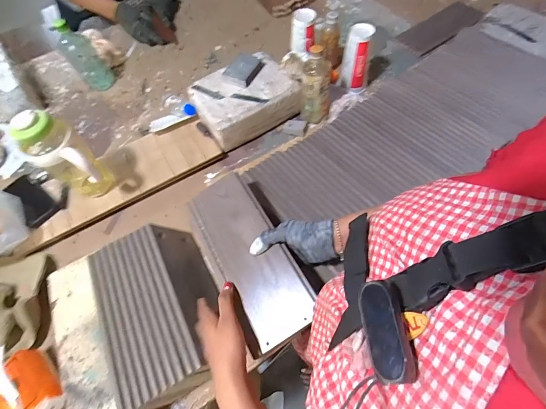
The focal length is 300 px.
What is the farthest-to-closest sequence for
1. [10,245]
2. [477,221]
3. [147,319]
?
[10,245], [147,319], [477,221]

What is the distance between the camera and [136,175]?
2.585 feet

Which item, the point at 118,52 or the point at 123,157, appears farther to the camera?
the point at 118,52

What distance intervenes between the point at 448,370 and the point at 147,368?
1.494ft

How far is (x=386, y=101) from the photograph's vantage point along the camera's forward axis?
28.77 inches

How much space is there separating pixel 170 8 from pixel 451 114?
114.9 cm

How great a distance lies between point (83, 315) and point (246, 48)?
0.989 metres

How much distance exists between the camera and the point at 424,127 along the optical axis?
0.681m

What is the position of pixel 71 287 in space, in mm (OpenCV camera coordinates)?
(-398, 164, 598)

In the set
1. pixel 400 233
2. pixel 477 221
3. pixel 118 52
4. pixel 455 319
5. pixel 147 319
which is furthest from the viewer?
pixel 118 52

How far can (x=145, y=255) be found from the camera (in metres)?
0.585

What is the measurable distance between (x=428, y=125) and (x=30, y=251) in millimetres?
976

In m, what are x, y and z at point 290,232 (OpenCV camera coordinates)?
(0.027, 0.042, 0.464)

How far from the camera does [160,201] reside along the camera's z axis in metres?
0.774

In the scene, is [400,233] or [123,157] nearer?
[400,233]

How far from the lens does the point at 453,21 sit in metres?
0.986

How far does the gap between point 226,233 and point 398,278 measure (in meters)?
0.331

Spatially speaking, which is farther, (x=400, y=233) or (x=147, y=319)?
(x=147, y=319)

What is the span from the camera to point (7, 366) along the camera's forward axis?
21.20 inches

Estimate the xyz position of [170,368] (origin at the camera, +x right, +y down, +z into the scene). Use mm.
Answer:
(-160, 256, 472)

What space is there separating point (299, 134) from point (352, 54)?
0.255 meters

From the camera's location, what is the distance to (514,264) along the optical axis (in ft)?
0.575

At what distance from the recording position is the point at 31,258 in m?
0.719
